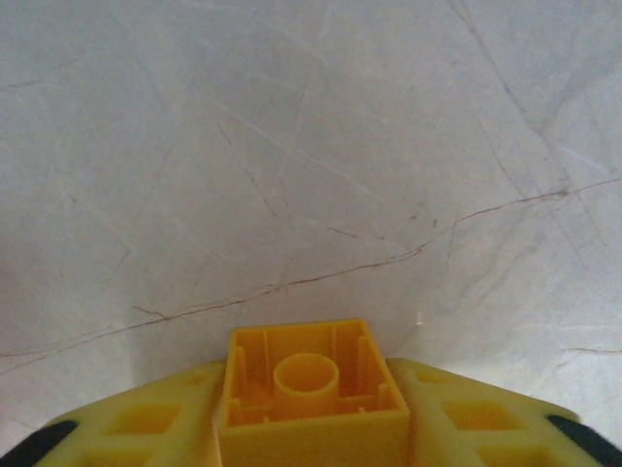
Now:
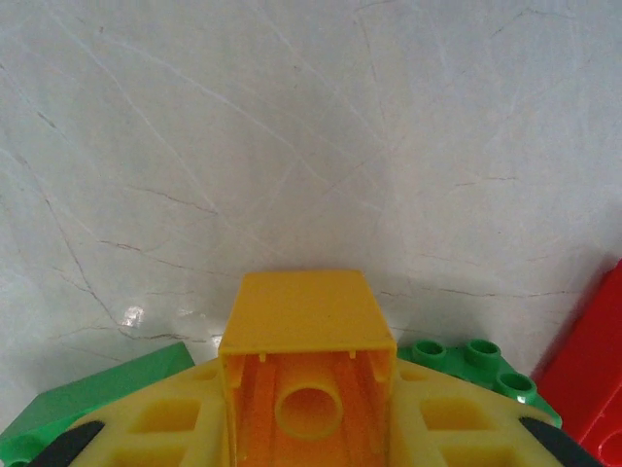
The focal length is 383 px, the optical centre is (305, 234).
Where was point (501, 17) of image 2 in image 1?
out of view
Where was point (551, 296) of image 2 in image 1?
out of view
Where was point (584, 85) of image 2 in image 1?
out of view
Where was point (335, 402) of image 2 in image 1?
moved
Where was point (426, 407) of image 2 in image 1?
on the gripper
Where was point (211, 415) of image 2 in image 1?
on the gripper
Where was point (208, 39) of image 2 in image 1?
out of view
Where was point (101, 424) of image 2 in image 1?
on the gripper
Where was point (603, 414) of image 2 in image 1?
out of view
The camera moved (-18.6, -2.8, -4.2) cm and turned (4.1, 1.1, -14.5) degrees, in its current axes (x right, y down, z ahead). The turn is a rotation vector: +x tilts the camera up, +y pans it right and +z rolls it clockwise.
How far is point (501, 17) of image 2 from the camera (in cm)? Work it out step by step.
Match in image 1: out of view, so can't triangulate
Depth by eye ≈ 9.4 cm
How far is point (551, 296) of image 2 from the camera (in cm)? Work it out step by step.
Match in image 1: out of view, so can't triangulate
Depth by eye ≈ 11.5 cm
